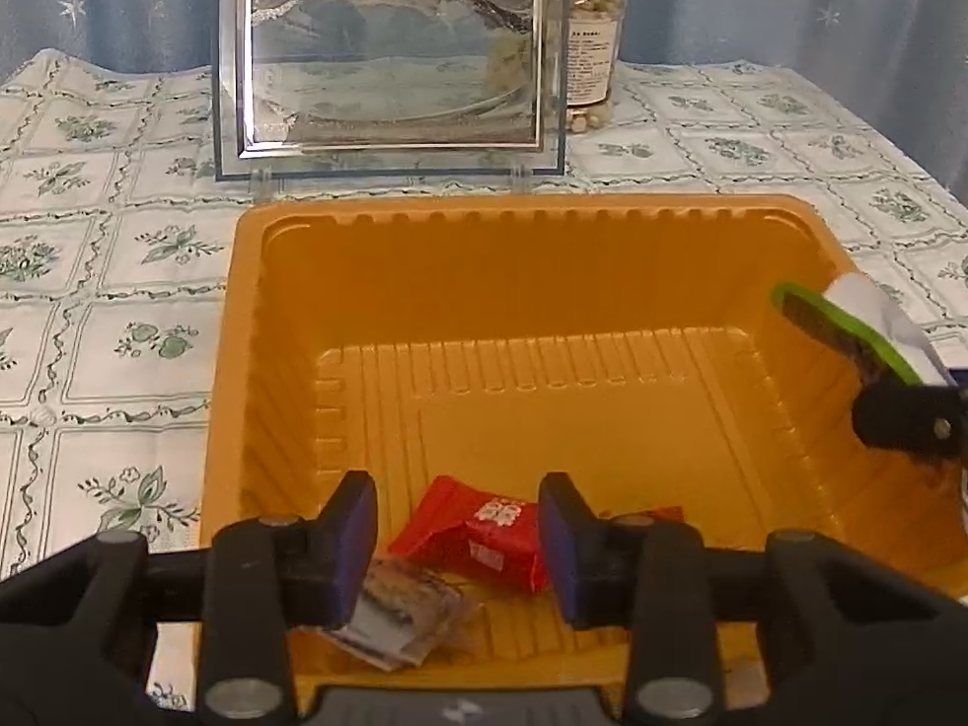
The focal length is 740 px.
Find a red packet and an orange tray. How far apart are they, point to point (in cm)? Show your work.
Red packet: at (472, 533), depth ≈ 23.7 cm
Orange tray: at (488, 341), depth ≈ 34.1 cm
Gap in the image plane ≈ 6.0 cm
Depth gap = 34.1 − 23.7 = 10.4 cm
Straight-line distance = √(gap in the image plane² + depth gap²) = √(6.0² + 10.4²) = 12.0 cm
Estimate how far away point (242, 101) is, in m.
0.413
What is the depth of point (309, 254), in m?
0.307
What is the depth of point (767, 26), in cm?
68.4
